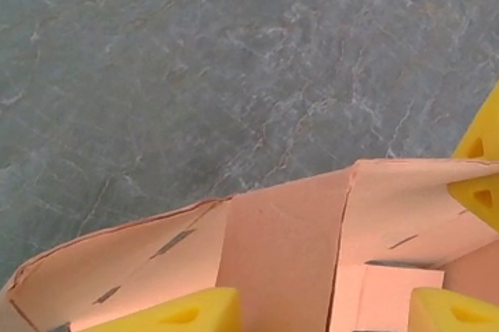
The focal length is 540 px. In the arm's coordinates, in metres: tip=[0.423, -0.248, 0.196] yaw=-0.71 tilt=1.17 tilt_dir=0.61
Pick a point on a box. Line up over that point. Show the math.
Box: pixel (284, 250)
Where the gripper would land: (324, 312)
Gap right in the picture ≈ -0.008 m
Gap up in the picture ≈ 0.009 m
Picture right, in the arm's axes = (cos(yaw), sin(yaw)) = (cos(-0.71), sin(-0.71)) = (0.758, -0.652)
Picture up, in the arm's axes = (-sin(yaw), cos(yaw)) = (0.652, 0.758)
Move = gap right * picture right + gap up * picture up = -0.008 * (0.758, -0.652) + 0.009 * (0.652, 0.758) = (0.000, 0.012) m
New position = tip + move = (0.423, -0.248) + (0.000, 0.012) = (0.423, -0.236) m
Distance to move = sqrt(0.000^2 + 0.012^2) = 0.012 m
Lined up before moving (within 0.02 m)? 0.012 < 0.02, so yes
